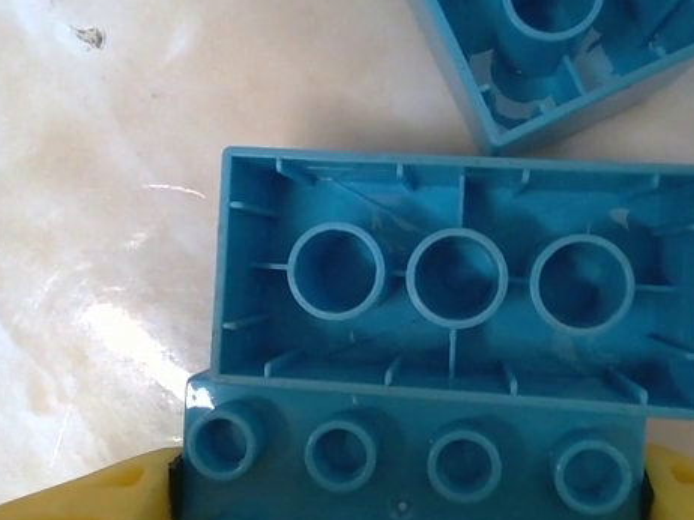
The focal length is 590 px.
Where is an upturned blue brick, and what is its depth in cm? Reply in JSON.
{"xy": [469, 283], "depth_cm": 8.7}
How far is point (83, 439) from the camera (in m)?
0.10
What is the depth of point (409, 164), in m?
0.08
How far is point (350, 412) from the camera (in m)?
0.08
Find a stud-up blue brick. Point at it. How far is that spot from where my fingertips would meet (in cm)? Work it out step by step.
Where the fingertips would meet: pixel (405, 482), depth ≈ 9.3 cm
Stud-up blue brick: pixel (409, 493), depth ≈ 7.8 cm
Ahead = object depth − fingertip depth = 7.8 − 9.3 = -1.5 cm
Right of the fingertips ≈ 0.0 cm
Down from the fingertips ≈ -0.4 cm
Total distance = √(ahead² + right² + down²) = √((-1.5)² + 0.0² + (-0.4)²) = 1.6 cm
